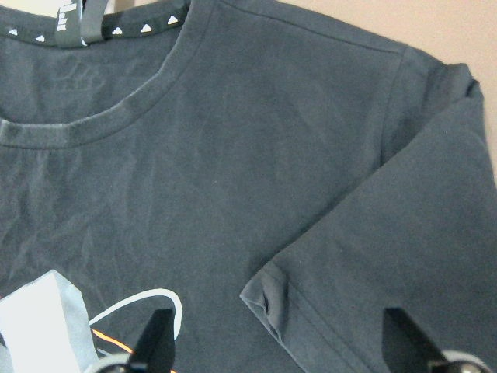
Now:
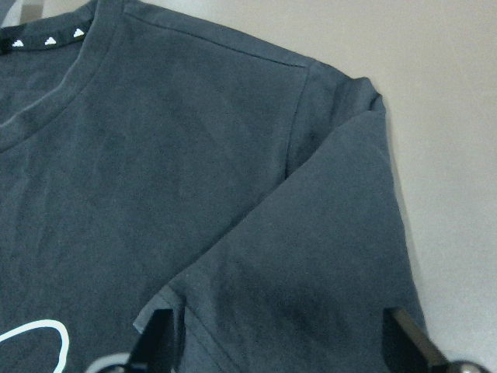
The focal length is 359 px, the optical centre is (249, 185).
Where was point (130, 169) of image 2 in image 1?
[228, 152]
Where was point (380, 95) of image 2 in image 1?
[477, 82]
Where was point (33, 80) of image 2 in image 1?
[133, 66]
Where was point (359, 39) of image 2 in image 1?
[449, 23]
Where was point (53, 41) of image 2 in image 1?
[149, 28]
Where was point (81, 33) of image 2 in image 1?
[175, 20]
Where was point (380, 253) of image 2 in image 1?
[482, 238]
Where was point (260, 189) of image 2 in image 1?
[356, 173]
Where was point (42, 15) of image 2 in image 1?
[135, 3]
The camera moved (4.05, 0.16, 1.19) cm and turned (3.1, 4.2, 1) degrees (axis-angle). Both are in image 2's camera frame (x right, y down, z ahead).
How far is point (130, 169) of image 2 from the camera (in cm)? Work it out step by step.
Same point in image 1: (228, 152)
Lens distortion: small
Corrected for the turn = (228, 152) rotated by (-3.1, -4.2, -1) degrees = (201, 172)
Parallax in x = 201 - 130 = 71 px
Pixels from centre = 201 - 249 = -48 px
Depth = (focal length * move right - pixels from centre * move ahead) / parallax = (359 * 4.05 - (-48) * 1.19) / 71 = (1453.95 - (-57.12)) / 71 = 1511.07 / 71 = 21.3 cm
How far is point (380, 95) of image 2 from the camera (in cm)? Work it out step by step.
Same point in image 1: (477, 82)
Lens distortion: small
Corrected for the turn = (477, 82) rotated by (-3.1, -4.2, -1) degrees = (437, 103)
Parallax in x = 437 - 380 = 57 px
Pixels from centre = 437 - 249 = 188 px
Depth = (focal length * move right - pixels from centre * move ahead) / parallax = (359 * 4.05 - 188 * 1.19) / 57 = (1453.95 - 223.72) / 57 = 1230.23 / 57 = 21.6 cm
